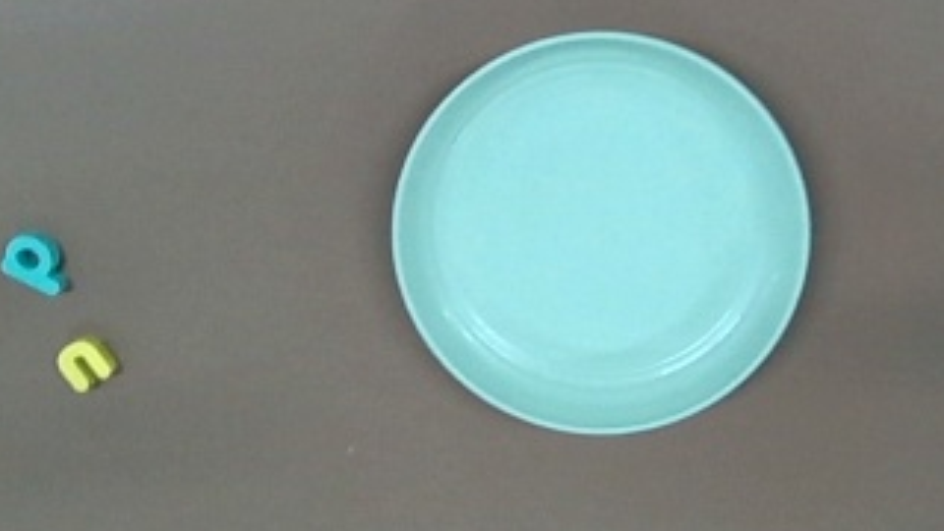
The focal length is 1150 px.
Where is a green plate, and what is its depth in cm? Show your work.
Position in the image: (600, 234)
Edges: (390, 234), (809, 234)
Span in the image = 809 - 390 = 419 px
Actual span ≈ 19.9 cm
Depth = focal length × actual span / span in the image = 1150 × 19.9 / 419 = 54.6 cm
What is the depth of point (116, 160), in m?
0.56
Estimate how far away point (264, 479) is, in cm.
59.9
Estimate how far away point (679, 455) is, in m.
0.59
